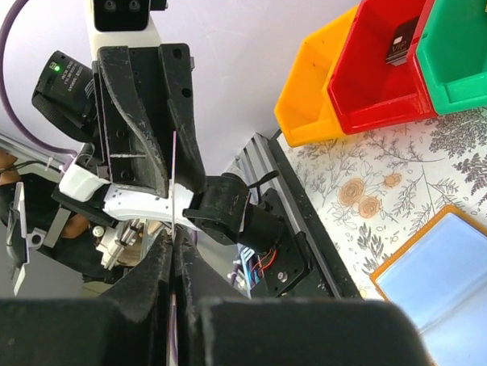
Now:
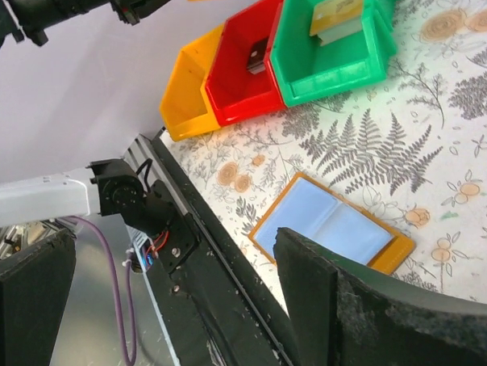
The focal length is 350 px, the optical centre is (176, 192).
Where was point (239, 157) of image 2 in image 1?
[368, 173]
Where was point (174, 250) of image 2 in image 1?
[281, 274]
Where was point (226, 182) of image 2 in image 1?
[349, 202]
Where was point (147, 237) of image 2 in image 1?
[254, 252]
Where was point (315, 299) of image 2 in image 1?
on the gripper
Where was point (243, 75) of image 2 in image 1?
[380, 70]
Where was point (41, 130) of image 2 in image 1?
hidden
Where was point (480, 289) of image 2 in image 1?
out of view
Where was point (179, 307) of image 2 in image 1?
hidden
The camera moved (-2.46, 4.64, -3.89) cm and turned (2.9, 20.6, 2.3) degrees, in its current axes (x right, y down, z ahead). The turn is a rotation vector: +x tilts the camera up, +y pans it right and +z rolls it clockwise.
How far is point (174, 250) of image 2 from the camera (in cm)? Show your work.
Same point in image 1: (281, 274)
Lens distortion: small
Corrected for the turn = (281, 274) rotated by (-2.9, -20.6, -2.3) degrees = (156, 288)
Parallax in y = 288 - 250 = 38 px
Pixels from centre = 288 - 192 = 96 px
Depth = (focal length * move down - pixels from centre * move ahead) / parallax = (350 * 4.64 - 96 * (-3.89)) / 38 = (1624 - (-373.44)) / 38 = 1997.44 / 38 = 52.6 cm
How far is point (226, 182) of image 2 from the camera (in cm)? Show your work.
Same point in image 1: (349, 202)
Lens distortion: small
Corrected for the turn = (349, 202) rotated by (-2.9, -20.6, -2.3) degrees = (212, 214)
Parallax in y = 214 - 182 = 32 px
Pixels from centre = 214 - 192 = 22 px
Depth = (focal length * move down - pixels from centre * move ahead) / parallax = (350 * 4.64 - 22 * (-3.89)) / 32 = (1624 - (-85.58)) / 32 = 1709.58 / 32 = 53.4 cm
